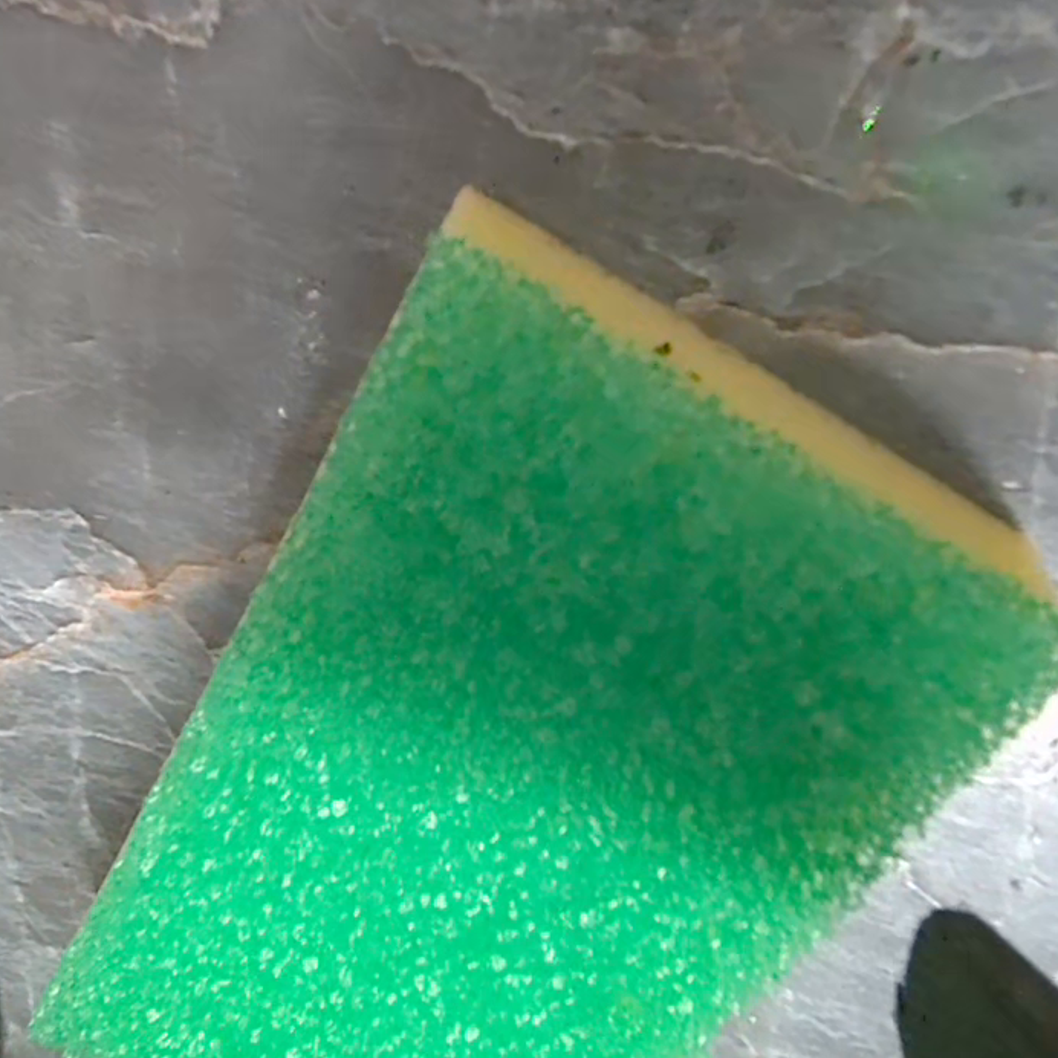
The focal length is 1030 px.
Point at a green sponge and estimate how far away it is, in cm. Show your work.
Pixel: (630, 653)
Endpoints: (247, 610), (796, 958)
Apparent span = sqrt((796 - 247)**2 + (958 - 610)**2) = 650 px
Actual span ~ 6.7 cm
Distance from the camera = focal length * actual span / apparent span = 1030 * 6.7 / 650 = 10.6 cm
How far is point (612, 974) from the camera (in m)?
0.114
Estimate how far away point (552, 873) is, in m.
0.111
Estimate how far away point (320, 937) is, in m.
0.120
